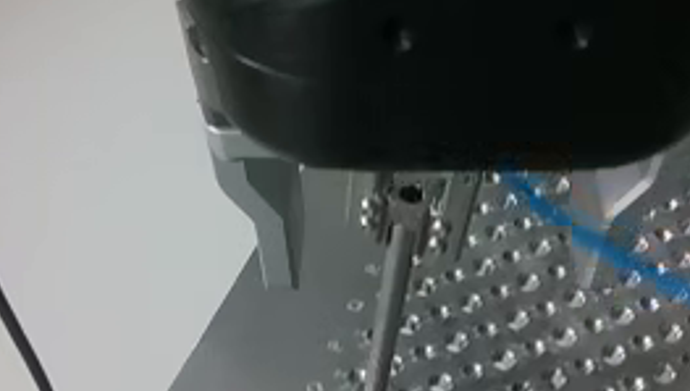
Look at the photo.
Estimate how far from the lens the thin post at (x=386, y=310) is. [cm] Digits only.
23.3

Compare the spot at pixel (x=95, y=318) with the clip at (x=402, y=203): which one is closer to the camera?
clip at (x=402, y=203)

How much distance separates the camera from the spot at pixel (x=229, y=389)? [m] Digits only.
0.294

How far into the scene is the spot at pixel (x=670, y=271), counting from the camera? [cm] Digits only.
33.9

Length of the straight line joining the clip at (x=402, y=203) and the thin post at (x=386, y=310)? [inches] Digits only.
1.8

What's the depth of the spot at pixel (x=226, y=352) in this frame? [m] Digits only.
0.304

